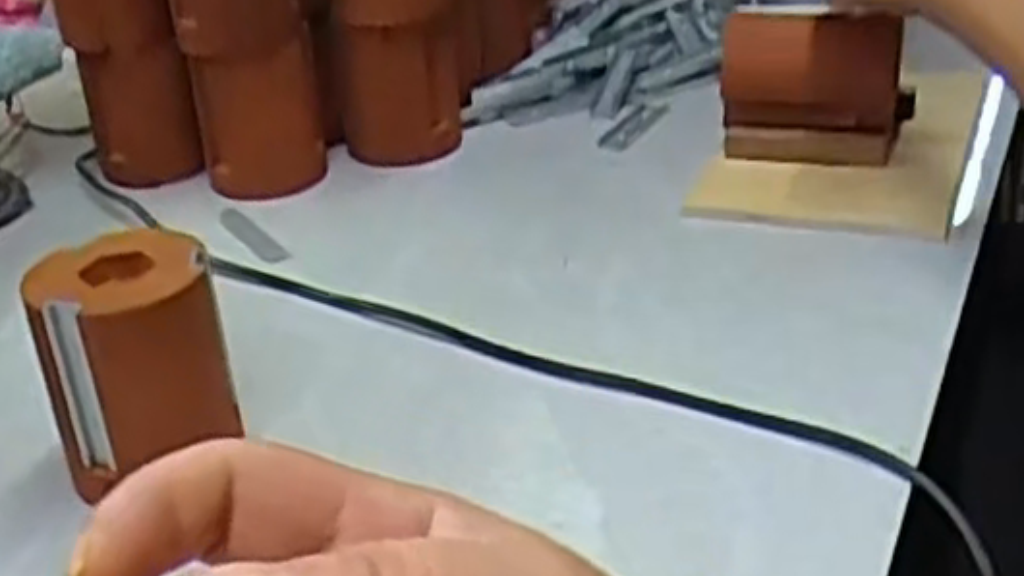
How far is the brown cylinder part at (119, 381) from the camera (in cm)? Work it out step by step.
Edges: (101, 236), (162, 455)
Actual span ≈ 10.1 cm
Apparent span = √((162 - 101)² + (455 - 236)²) = 227 px
Focal length ≈ 1320 px
Depth = focal length × actual span / apparent span = 1320 × 10.1 / 227 = 58.7 cm
